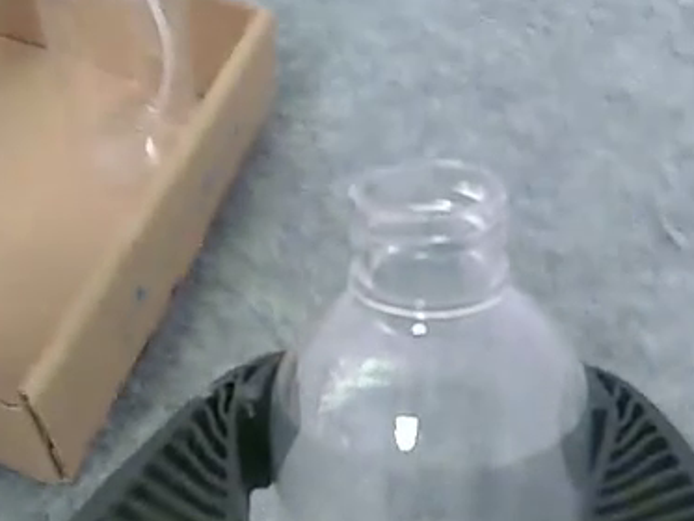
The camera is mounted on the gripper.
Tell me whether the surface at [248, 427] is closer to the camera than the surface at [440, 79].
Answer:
Yes
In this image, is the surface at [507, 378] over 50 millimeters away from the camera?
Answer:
Yes
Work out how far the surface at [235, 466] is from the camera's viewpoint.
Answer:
108 millimeters
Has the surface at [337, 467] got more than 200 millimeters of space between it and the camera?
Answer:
No
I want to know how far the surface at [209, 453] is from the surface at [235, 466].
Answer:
4 millimeters
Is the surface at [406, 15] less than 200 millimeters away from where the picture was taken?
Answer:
No
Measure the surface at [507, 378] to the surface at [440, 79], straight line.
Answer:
278 millimeters
